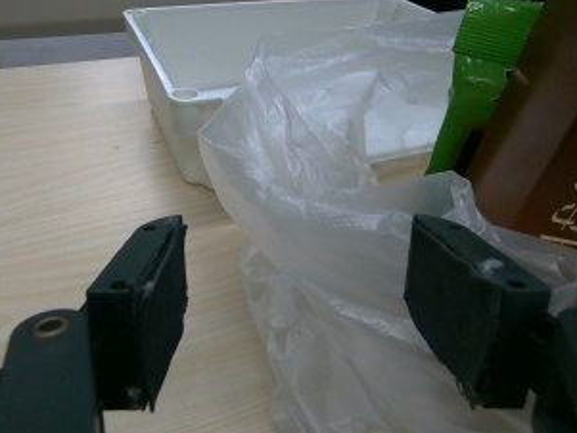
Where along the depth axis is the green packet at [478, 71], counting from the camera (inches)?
6.2 inches, roughly.
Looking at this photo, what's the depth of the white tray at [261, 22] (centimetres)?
Maybe 41.4 centimetres.
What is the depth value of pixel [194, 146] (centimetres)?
I'd say 26.9 centimetres.
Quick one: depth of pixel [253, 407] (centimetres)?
18.8 centimetres, roughly.
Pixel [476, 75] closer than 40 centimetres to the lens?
Yes.
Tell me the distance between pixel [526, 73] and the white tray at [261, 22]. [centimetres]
~33.2 centimetres
